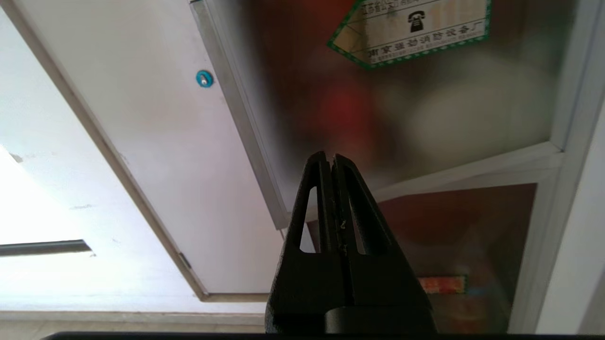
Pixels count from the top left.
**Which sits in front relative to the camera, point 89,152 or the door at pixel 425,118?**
the door at pixel 425,118

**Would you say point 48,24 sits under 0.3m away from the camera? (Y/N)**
N

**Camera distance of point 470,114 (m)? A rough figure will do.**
0.56m

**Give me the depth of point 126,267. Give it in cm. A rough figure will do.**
141cm

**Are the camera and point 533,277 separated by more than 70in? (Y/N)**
N

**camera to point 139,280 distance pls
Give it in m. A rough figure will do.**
1.45m

